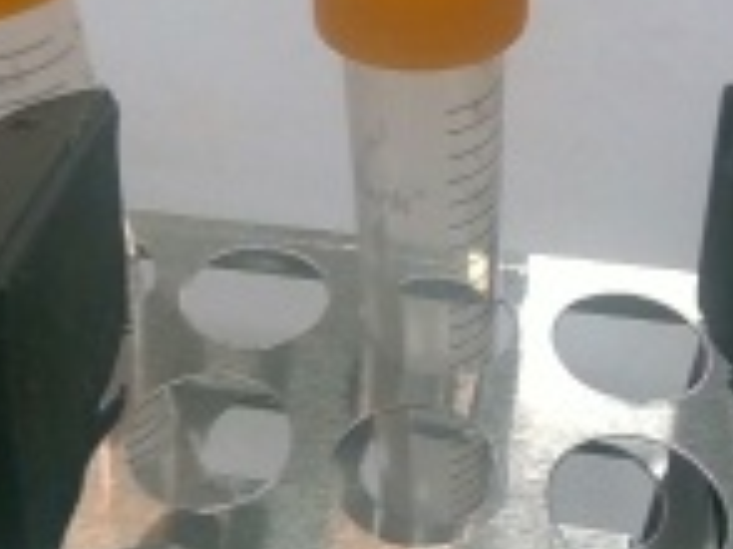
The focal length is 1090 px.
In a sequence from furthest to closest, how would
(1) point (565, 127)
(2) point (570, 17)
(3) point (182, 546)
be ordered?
(2) point (570, 17)
(1) point (565, 127)
(3) point (182, 546)

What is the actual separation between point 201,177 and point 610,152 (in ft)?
0.348

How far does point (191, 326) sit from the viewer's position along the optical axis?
13.6 cm

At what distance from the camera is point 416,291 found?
0.124 m

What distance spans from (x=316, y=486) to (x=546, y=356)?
3.3 cm

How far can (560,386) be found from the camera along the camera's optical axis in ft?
0.424

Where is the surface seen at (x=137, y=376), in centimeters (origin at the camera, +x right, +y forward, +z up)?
(-2.7, 13.0, -1.2)

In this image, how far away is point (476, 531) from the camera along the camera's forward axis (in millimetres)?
115

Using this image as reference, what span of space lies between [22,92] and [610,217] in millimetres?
182

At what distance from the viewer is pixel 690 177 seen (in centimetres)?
27.6

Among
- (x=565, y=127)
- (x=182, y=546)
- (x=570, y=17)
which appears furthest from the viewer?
(x=570, y=17)

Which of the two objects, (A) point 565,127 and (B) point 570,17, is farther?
(B) point 570,17

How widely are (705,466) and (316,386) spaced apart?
1.73 inches

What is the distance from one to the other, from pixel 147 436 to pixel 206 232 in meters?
0.034

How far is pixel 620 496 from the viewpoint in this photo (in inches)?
7.54

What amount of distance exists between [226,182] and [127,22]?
0.087 m

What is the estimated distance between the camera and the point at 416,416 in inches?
4.93

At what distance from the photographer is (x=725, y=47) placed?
0.320 meters

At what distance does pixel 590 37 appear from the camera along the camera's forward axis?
1.062ft

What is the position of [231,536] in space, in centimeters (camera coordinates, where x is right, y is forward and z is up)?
(-1.4, 11.4, -2.7)

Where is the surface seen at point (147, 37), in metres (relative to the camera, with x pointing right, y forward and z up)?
(-0.066, 0.322, 0.072)

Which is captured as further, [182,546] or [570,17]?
[570,17]
